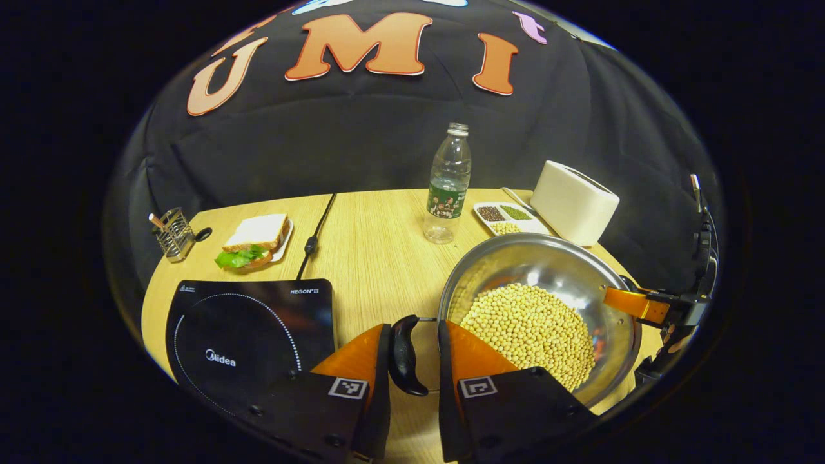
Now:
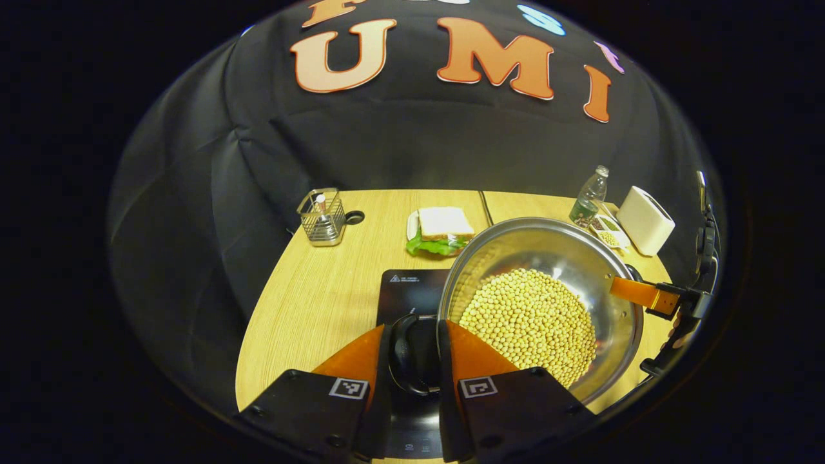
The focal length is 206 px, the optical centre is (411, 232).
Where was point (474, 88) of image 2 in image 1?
[325, 81]
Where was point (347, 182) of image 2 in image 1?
[219, 199]
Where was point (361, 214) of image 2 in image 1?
[210, 230]
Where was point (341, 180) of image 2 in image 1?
[216, 196]
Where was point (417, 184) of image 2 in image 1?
[275, 194]
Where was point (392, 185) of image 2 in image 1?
[254, 198]
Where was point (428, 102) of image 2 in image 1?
[276, 105]
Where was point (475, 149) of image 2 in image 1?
[325, 146]
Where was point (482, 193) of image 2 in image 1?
[336, 195]
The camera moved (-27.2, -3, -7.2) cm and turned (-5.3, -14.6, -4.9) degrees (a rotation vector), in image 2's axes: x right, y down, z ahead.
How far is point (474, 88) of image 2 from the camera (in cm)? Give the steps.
Match in image 1: (325, 81)
Lens distortion: too large to triangulate
Estimated depth ≈ 41.6 cm
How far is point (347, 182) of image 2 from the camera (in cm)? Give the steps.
Match in image 1: (219, 199)
Lens distortion: too large to triangulate
Estimated depth ≈ 66.1 cm
